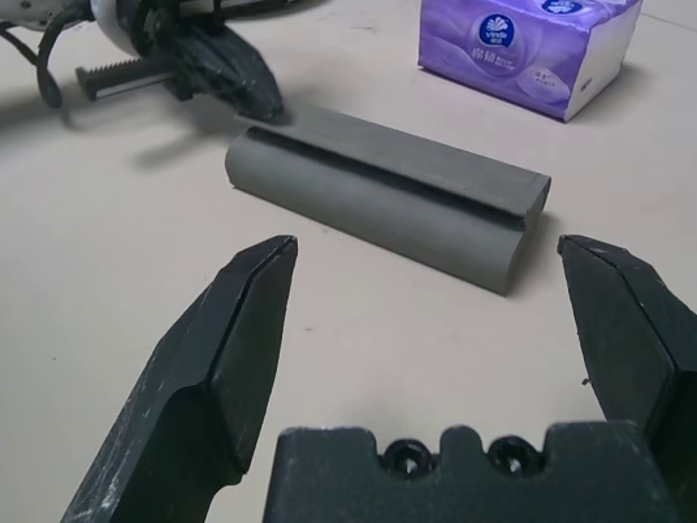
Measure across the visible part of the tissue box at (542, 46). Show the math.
True size ≈ 13.9 cm
Endpoints: (420, 28), (622, 59)
Apparent size = √((622 - 420)² + (59 - 28)²) = 204 px
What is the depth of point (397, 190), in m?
0.228
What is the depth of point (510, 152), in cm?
29.9
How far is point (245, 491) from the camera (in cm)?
15.6
